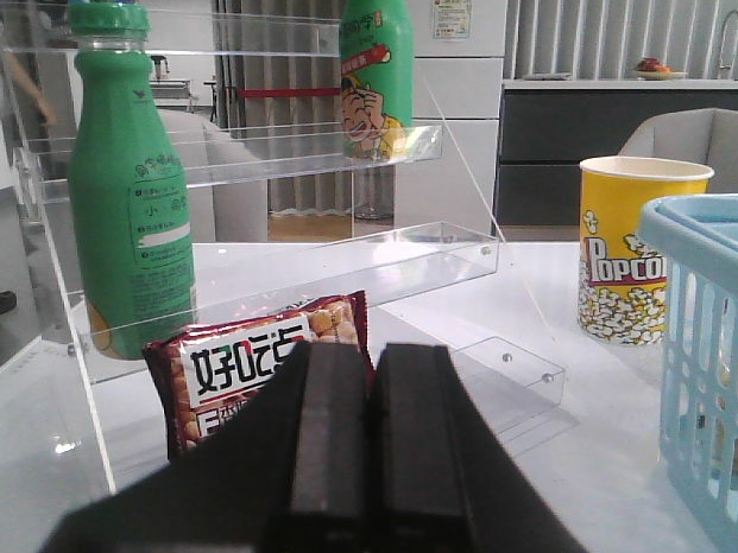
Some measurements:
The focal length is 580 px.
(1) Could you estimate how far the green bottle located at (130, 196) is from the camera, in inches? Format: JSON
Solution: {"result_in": 13}
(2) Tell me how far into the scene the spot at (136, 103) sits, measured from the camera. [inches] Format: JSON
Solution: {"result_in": 13}
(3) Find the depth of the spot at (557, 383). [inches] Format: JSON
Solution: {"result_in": 21}
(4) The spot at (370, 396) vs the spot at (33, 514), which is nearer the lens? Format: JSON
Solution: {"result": "spot at (370, 396)"}
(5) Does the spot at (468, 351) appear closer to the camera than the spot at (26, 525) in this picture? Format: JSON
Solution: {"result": false}
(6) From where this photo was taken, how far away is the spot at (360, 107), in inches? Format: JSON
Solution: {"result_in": 20}
